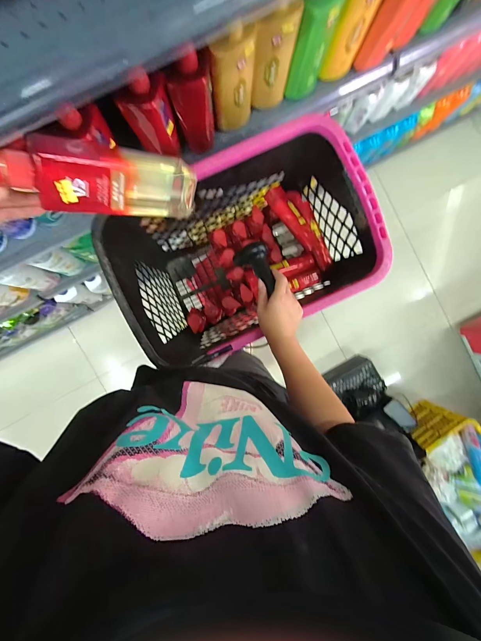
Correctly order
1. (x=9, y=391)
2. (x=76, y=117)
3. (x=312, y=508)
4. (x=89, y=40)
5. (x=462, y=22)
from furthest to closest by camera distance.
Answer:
(x=9, y=391)
(x=462, y=22)
(x=76, y=117)
(x=89, y=40)
(x=312, y=508)

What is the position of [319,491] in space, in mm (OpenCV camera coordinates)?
(73, 157, 257)

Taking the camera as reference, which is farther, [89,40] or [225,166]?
[225,166]

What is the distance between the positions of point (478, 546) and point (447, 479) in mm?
401

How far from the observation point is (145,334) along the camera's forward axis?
0.577 metres

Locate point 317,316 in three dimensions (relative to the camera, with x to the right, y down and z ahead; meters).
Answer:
(0.430, -0.023, 1.555)

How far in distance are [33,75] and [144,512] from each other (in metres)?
0.500

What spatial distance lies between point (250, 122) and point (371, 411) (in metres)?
1.239

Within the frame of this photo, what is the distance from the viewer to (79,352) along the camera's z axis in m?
1.464

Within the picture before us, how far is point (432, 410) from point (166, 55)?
1.709m

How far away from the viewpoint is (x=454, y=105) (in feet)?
3.647

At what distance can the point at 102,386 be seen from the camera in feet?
4.856

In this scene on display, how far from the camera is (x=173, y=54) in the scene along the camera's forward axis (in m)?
0.386

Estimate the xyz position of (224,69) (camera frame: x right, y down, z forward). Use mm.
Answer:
(-29, -449, 501)

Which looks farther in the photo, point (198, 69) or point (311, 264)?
point (311, 264)

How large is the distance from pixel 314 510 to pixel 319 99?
855 millimetres

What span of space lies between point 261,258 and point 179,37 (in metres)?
0.354

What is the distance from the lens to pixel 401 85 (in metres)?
0.857

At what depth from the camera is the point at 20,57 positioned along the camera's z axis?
0.333m

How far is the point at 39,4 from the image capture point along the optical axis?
1.062 ft

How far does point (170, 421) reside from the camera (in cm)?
32.6

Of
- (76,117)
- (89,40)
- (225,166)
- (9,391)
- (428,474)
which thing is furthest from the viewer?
(9,391)

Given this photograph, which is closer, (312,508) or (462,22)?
(312,508)
